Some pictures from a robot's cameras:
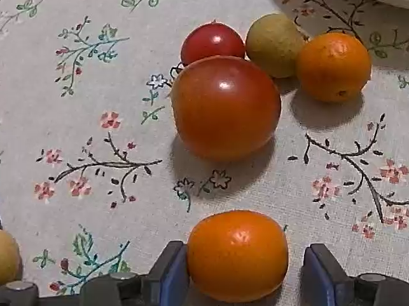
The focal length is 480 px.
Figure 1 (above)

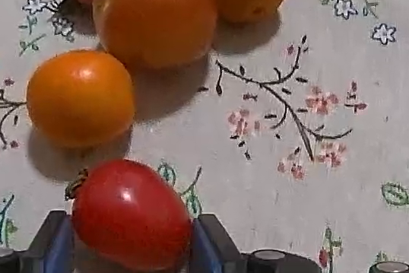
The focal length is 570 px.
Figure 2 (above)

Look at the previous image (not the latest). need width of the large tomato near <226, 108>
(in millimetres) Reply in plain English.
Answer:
The width across the large tomato near <226, 108> works out to 40 mm.
